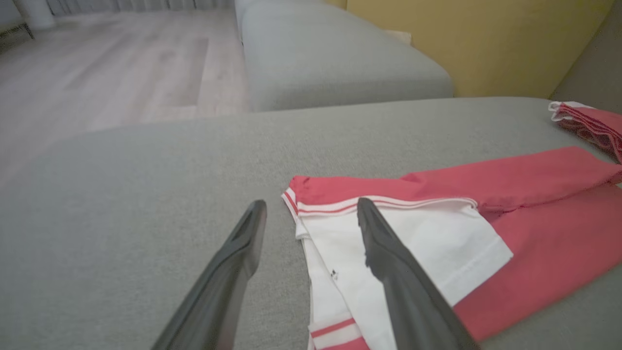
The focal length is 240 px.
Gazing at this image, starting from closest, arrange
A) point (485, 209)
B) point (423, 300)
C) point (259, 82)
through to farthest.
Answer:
point (423, 300)
point (485, 209)
point (259, 82)

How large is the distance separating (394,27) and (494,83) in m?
0.527

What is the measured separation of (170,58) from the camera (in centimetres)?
158.2

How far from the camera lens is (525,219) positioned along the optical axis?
0.718 feet

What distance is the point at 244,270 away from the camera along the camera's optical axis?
0.258 feet

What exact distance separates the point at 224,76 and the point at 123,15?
2.277 metres

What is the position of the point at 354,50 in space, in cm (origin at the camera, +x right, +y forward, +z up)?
(12.6, 67.7, 38.8)

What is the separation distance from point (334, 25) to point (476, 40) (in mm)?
493

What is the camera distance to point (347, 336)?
0.151m

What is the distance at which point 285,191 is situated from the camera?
0.791 feet

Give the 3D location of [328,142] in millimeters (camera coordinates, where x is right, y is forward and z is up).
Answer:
(24, 316, 57)

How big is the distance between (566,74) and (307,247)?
0.969 metres

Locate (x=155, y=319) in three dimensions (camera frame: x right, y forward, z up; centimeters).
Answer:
(-11.0, 16.4, -9.6)

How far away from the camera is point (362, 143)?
1.038ft

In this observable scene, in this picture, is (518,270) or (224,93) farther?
(224,93)

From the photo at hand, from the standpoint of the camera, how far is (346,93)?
0.592m

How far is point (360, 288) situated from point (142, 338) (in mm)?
154

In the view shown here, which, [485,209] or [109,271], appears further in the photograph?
[485,209]

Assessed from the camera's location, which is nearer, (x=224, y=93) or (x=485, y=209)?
(x=485, y=209)

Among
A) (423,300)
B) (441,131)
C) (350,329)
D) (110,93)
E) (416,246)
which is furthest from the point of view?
(110,93)

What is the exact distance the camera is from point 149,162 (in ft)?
0.920

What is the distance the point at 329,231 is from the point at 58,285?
0.728 ft

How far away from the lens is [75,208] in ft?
0.754
